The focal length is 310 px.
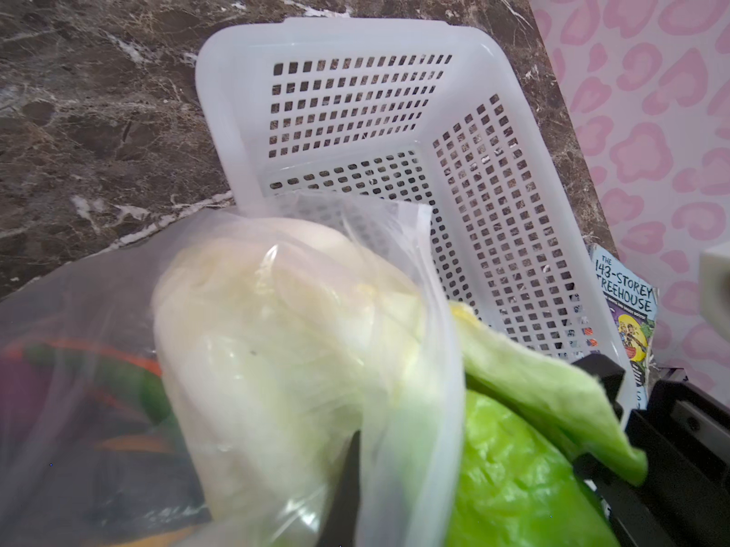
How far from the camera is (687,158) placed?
1.519 feet

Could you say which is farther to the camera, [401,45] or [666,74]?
[666,74]

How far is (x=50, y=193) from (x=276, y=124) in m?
0.158

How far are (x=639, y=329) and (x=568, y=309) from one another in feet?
0.812

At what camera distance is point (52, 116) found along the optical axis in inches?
8.53

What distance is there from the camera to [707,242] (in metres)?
0.469

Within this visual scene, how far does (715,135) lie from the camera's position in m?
0.434

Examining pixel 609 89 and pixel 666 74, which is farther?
pixel 609 89

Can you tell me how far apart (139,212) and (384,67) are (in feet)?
0.693

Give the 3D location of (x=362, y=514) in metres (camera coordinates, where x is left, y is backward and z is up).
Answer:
(0.000, -0.068, -0.050)

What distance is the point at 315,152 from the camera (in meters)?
0.279

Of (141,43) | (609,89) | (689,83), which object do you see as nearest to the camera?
(141,43)

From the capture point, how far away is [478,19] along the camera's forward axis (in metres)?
0.453

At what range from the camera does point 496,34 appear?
18.32 inches

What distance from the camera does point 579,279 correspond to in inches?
10.84

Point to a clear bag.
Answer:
(82, 284)

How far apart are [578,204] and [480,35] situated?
13.06 inches

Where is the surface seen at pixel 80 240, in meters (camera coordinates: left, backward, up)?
(0.195, -0.211, 0.021)
